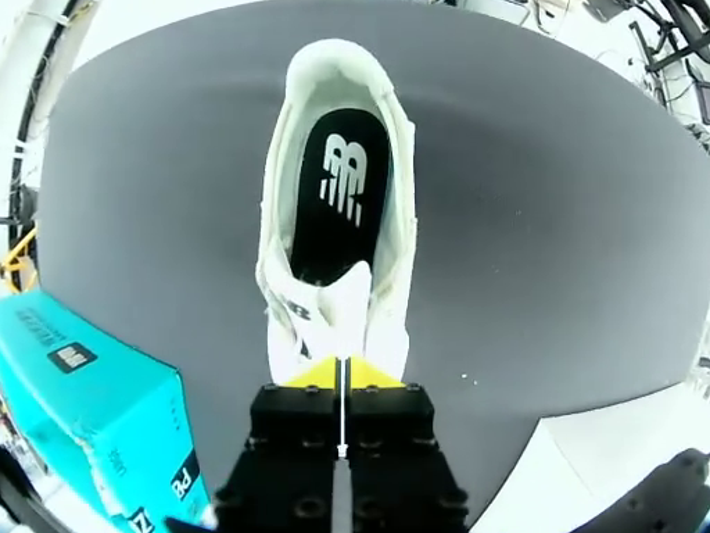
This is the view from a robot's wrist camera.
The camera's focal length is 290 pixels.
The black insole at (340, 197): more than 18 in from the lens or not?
no
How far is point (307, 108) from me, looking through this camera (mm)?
149 mm
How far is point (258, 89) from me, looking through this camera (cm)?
22 cm
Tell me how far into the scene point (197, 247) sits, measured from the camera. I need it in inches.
10 in
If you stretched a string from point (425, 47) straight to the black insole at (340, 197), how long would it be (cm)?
16 cm
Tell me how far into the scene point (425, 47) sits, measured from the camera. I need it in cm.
20 cm
